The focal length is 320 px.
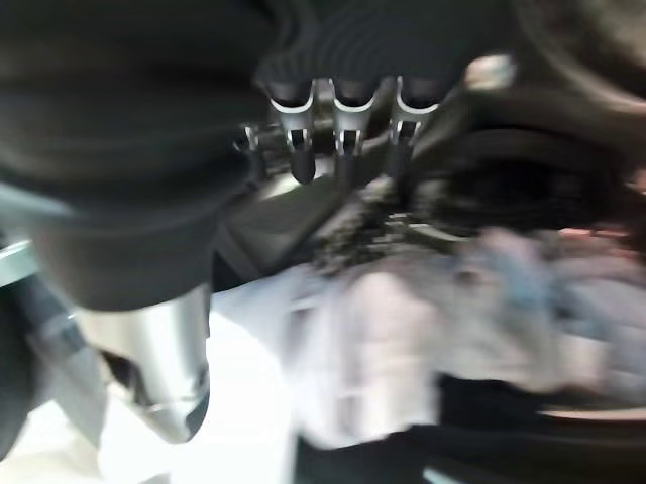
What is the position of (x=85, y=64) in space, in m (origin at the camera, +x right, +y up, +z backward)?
(-0.028, 0.025, -0.040)

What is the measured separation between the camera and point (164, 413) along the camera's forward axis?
88 mm

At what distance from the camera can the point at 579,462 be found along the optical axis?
125 millimetres

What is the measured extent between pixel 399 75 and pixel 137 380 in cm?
9.5

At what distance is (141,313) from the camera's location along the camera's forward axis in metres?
0.069

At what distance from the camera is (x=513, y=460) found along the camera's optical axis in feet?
0.449

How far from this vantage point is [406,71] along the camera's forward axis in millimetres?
70

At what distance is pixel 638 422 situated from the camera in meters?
0.120

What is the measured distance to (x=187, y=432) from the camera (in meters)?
0.097

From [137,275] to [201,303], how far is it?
0.020 m

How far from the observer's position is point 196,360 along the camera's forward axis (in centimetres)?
8.5

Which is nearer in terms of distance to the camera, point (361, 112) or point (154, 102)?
point (154, 102)

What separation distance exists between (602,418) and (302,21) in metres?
0.180

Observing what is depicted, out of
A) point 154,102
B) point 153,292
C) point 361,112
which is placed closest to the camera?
point 154,102

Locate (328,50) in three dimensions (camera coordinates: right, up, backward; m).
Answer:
(0.004, 0.042, -0.065)

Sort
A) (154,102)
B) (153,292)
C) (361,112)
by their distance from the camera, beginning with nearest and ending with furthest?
1. (154,102)
2. (153,292)
3. (361,112)

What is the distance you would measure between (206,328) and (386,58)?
0.255ft

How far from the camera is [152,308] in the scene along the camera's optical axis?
0.069 m

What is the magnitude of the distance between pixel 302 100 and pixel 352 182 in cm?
4.3

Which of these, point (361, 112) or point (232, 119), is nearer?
point (232, 119)

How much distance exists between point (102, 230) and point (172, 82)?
0.086ft

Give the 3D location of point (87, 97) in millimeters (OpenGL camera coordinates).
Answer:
(-29, 21, -41)
